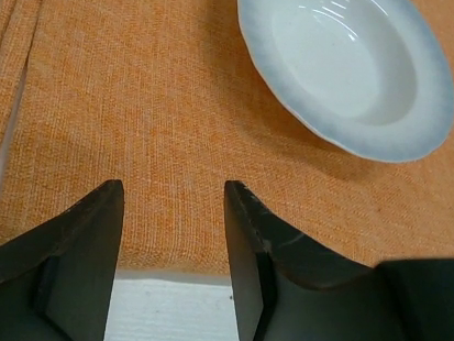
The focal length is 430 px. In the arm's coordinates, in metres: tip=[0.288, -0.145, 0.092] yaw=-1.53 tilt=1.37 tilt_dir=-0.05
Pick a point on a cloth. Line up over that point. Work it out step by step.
Cloth: at (121, 70)
Going straight down, the gripper lands at: (125, 234)
Error right in the image ≈ -0.009 m
Error up in the image ≈ 0.093 m
Image right, in the arm's axes = (cos(yaw), sin(yaw)) = (cos(-1.53), sin(-1.53)) = (0.041, -0.999)
Image up, in the arm's axes = (-sin(yaw), cos(yaw)) = (0.999, 0.041)
Move = error right * image right + error up * image up = -0.009 * (0.041, -0.999) + 0.093 * (0.999, 0.041) = (0.093, 0.013) m
Target = tip + move = (0.288, -0.145) + (0.093, 0.013) = (0.381, -0.132) m
Length of the move = sqrt(0.093^2 + 0.013^2) = 0.094 m
Already lined up (within 0.02 m)? 0.094 >= 0.02, so no
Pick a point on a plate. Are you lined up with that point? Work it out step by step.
Plate: at (341, 46)
Going straight down, the gripper lands at: (125, 234)
Error right in the image ≈ 0.158 m
Error up in the image ≈ 0.162 m
Image right, in the arm's axes = (cos(yaw), sin(yaw)) = (cos(-1.53), sin(-1.53)) = (0.041, -0.999)
Image up, in the arm's axes = (-sin(yaw), cos(yaw)) = (0.999, 0.041)
Move = error right * image right + error up * image up = 0.158 * (0.041, -0.999) + 0.162 * (0.999, 0.041) = (0.168, -0.151) m
Target = tip + move = (0.288, -0.145) + (0.168, -0.151) = (0.456, -0.296) m
Length of the move = sqrt(0.168^2 + (-0.151)^2) = 0.226 m
Lined up (within 0.02 m)? 0.226 >= 0.02, so no
